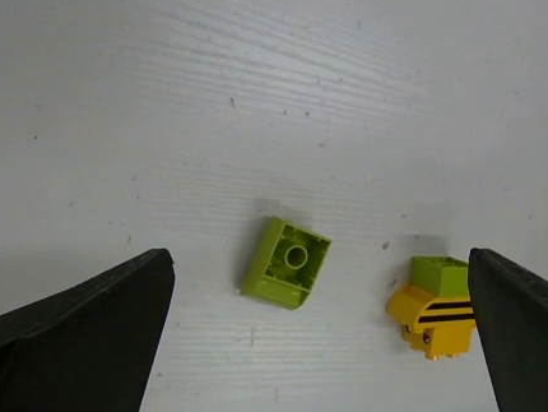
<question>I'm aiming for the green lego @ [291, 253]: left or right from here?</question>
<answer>Left.</answer>
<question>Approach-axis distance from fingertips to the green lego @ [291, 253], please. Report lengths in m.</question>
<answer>0.073 m.</answer>
